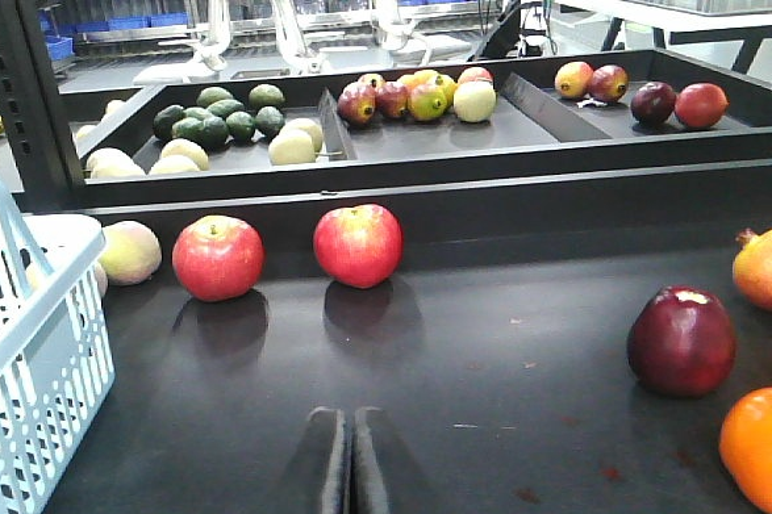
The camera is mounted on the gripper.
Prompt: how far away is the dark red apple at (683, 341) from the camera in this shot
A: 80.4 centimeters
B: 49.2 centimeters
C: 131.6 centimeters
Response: B

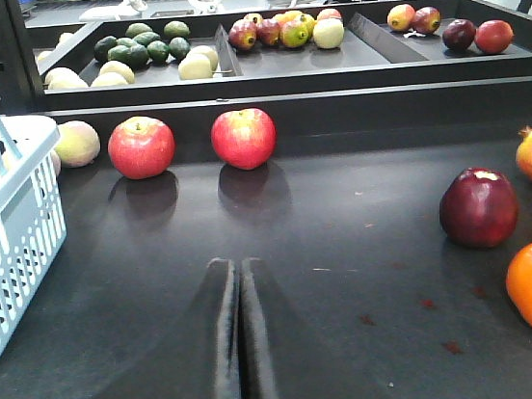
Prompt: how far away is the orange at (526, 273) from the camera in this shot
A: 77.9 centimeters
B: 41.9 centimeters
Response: B

